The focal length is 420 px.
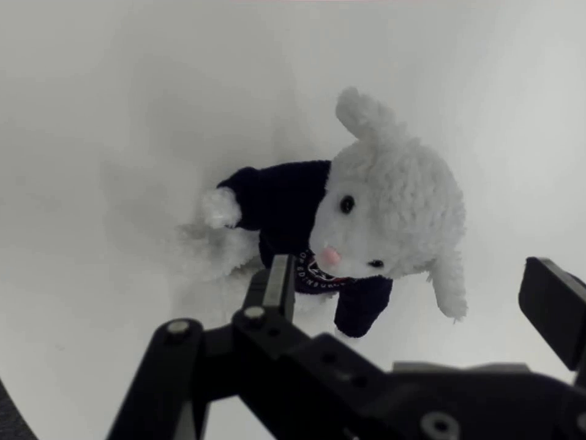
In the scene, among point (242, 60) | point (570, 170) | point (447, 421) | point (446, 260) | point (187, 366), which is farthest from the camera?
point (570, 170)

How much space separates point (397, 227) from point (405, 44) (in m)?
0.243

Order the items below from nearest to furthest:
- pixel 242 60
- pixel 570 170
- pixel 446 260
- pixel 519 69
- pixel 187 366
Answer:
pixel 187 366 → pixel 446 260 → pixel 242 60 → pixel 519 69 → pixel 570 170

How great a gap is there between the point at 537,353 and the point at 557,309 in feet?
1.714

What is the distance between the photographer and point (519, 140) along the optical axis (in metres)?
0.472

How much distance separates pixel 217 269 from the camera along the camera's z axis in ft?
1.441

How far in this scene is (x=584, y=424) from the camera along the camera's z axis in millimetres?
66

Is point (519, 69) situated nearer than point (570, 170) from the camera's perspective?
Yes

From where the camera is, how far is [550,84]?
46.1cm

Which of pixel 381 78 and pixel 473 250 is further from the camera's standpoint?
pixel 473 250

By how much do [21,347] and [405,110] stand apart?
46.3cm

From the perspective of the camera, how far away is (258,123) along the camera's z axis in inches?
16.53

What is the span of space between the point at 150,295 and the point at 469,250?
369 millimetres

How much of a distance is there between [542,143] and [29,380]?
624 mm

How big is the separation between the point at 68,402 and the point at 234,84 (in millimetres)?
378

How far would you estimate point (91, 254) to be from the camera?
1.408 feet

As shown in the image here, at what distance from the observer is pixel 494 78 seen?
1.469 feet

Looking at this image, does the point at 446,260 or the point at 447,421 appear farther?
the point at 446,260

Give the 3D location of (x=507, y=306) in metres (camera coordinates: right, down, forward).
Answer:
(0.281, 0.114, 0.530)

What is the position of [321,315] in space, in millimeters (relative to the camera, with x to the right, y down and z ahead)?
(34, 111, 487)

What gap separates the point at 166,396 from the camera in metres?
0.087

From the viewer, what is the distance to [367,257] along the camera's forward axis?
0.940ft

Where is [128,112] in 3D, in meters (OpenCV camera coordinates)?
(-0.150, -0.099, 0.399)
